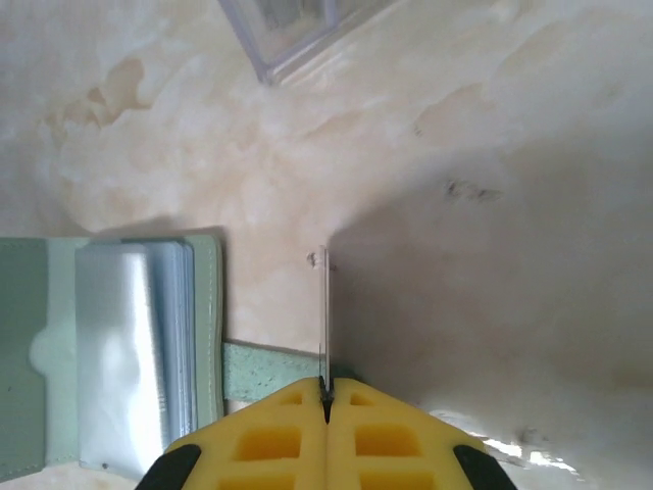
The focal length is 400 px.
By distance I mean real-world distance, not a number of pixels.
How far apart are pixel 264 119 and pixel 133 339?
10.0 centimetres

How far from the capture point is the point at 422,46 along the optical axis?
121 mm

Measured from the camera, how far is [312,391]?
83mm

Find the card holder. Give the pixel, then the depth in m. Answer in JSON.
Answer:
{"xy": [122, 347], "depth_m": 0.162}

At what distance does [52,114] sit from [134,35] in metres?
0.068

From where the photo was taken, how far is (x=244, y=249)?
15.3 cm

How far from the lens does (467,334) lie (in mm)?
117

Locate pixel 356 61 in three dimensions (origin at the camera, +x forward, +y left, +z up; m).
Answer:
(0.131, -0.010, 0.061)

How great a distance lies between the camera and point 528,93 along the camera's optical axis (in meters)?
0.109

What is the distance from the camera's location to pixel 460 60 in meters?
0.116

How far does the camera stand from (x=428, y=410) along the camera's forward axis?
123 millimetres

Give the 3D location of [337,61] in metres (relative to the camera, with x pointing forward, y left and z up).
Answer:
(0.134, -0.004, 0.063)

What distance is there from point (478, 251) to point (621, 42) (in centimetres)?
6.3

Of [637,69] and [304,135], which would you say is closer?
[637,69]

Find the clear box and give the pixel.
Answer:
(296, 31)

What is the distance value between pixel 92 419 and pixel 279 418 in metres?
0.144

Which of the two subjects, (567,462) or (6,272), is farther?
(6,272)

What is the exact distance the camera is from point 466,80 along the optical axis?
116mm

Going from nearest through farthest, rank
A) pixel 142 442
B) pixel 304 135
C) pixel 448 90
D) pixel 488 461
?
1. pixel 488 461
2. pixel 448 90
3. pixel 304 135
4. pixel 142 442
